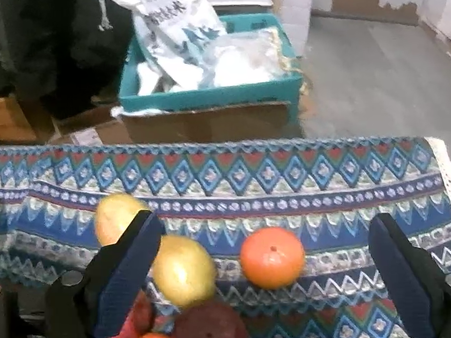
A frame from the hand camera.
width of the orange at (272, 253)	6.4 cm.
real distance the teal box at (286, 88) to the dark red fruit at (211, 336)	45.3 cm.
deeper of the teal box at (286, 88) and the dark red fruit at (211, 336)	The teal box.
